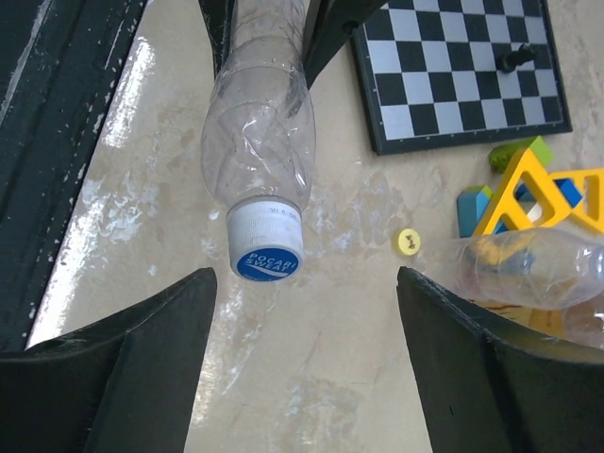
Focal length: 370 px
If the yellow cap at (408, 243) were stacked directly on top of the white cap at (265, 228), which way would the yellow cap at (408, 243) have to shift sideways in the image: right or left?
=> left
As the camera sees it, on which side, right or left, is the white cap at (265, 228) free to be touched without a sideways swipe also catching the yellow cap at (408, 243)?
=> left
